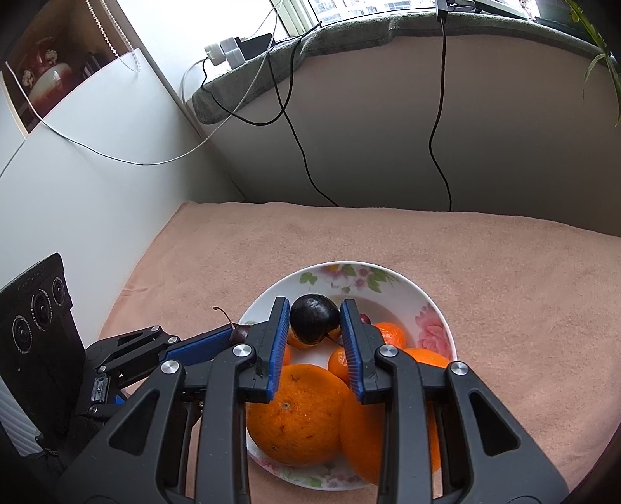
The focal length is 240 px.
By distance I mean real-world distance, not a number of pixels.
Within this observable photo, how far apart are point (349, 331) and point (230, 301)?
0.20 metres

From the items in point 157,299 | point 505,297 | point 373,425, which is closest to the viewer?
point 373,425

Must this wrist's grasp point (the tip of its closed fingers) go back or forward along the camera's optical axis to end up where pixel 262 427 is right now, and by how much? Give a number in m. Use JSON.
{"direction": "back", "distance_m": 0.024}

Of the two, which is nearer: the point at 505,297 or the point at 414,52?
the point at 505,297

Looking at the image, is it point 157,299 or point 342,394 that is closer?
point 342,394

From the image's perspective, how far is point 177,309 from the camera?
11.24 inches

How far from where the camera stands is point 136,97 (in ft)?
1.04

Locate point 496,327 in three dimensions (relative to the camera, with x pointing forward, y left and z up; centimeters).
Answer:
(13.4, -14.0, -6.3)

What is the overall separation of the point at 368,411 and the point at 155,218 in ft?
1.67

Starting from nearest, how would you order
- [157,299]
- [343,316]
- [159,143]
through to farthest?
1. [343,316]
2. [157,299]
3. [159,143]

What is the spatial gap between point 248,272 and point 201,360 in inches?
6.06

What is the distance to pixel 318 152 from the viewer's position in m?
0.38

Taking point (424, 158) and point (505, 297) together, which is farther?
point (424, 158)

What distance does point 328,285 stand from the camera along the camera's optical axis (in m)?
0.19

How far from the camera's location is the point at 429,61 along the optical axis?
19.2 cm

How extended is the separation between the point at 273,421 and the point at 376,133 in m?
0.35

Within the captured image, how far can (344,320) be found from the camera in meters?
0.10

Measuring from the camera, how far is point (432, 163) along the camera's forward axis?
11.96 inches

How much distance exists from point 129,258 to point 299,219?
36.9cm

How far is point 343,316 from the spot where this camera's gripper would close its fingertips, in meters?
0.03

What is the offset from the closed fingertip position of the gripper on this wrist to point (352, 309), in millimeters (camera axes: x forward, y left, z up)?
(-23, -18, 7)

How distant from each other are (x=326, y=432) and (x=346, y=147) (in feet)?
1.18

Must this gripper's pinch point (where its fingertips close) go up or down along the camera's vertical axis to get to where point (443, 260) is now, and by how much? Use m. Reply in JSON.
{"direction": "up", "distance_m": 0.023}

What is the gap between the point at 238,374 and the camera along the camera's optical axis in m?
0.07

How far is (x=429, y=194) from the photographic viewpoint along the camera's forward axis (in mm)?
352

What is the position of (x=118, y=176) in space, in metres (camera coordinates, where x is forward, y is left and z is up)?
(0.335, 0.375, 0.132)

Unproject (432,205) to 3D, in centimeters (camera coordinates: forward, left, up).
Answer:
(36.6, -20.5, 6.8)
